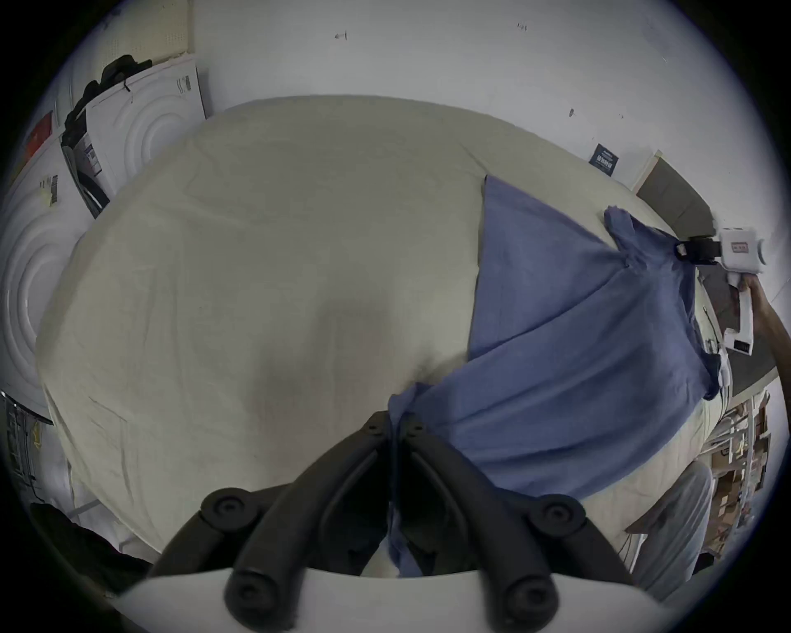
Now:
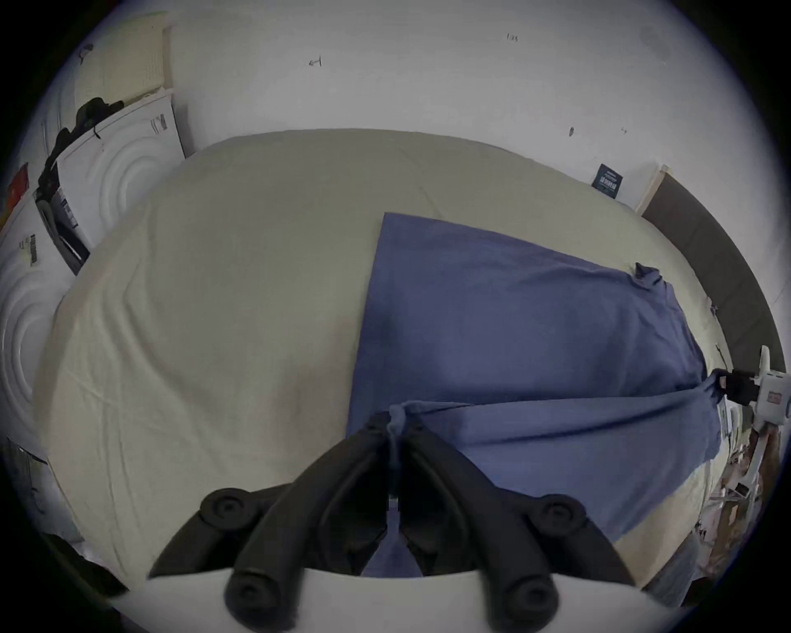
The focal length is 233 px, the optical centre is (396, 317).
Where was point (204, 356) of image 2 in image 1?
[297, 208]
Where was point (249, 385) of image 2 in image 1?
[346, 219]
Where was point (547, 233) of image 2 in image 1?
[546, 177]
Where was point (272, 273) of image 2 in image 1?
[349, 167]
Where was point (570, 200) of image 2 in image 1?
[566, 165]
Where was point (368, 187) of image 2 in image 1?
[407, 132]
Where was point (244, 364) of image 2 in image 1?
[340, 209]
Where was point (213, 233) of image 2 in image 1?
[279, 149]
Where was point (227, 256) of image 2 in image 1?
[301, 159]
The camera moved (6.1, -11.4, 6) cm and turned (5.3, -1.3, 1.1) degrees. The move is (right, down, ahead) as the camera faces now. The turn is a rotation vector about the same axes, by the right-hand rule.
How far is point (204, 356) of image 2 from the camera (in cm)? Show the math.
Match in image 1: (297, 208)
Lens distortion: too large to triangulate
Depth by eye ≈ 14.3 cm
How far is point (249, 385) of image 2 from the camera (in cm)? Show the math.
Match in image 1: (346, 219)
Lens distortion: too large to triangulate
Depth by eye ≈ 13.7 cm
